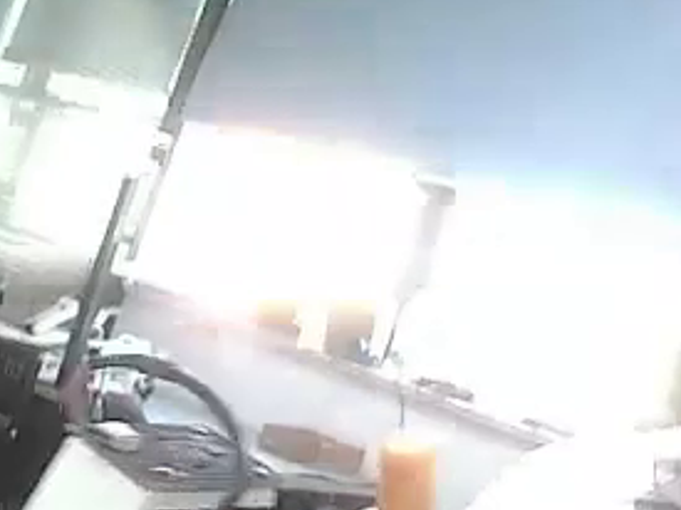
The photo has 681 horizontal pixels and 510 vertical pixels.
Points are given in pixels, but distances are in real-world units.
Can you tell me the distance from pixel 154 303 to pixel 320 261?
525mm

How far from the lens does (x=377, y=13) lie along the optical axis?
3.002 m

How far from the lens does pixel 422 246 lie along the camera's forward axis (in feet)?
8.668

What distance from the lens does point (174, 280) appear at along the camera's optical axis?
9.994 ft

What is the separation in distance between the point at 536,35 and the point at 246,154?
0.850 m

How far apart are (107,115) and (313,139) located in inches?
27.84

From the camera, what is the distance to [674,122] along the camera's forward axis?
93.58 inches

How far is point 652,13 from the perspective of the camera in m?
2.500

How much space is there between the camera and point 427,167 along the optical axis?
8.961 feet

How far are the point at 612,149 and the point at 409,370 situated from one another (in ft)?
2.197

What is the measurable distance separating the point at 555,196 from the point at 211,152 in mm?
1065

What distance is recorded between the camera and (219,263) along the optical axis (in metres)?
2.981

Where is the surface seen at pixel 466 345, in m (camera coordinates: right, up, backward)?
(0.278, -0.200, -2.476)

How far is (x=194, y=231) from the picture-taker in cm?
307.3

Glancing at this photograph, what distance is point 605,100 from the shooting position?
249.8cm

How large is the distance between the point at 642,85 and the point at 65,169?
167.2 cm

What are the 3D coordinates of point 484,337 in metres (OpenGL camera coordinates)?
(0.314, -0.181, -2.451)

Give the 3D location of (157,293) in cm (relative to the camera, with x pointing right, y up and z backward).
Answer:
(-48.1, -10.5, -306.6)
